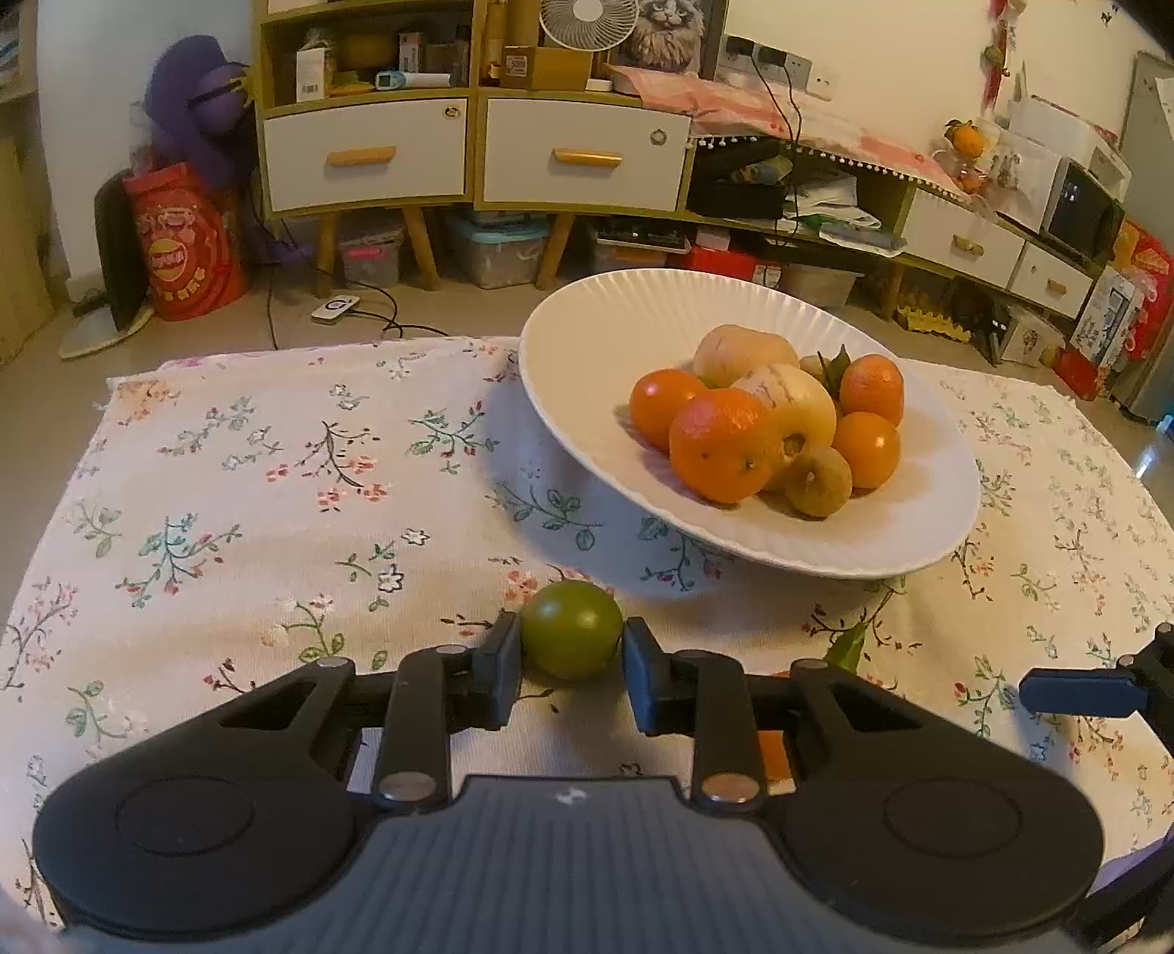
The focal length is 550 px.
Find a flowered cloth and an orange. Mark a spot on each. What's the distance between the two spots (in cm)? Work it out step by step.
Flowered cloth: pixel (254, 518), depth ≈ 18.1 cm
Orange: pixel (719, 442), depth ≈ 16.7 cm
Difference across the image ≈ 16.7 cm
Depth difference = 18.1 - 16.7 = 1.4 cm
Distance = √(difference across the image² + depth difference²) = √(16.7² + 1.4²) = 16.8 cm
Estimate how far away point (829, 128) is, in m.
0.833
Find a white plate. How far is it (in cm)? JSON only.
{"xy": [609, 329], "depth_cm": 25.2}
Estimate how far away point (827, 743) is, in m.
0.066
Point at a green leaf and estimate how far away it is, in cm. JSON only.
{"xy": [845, 650], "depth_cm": 17.3}
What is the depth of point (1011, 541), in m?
0.218
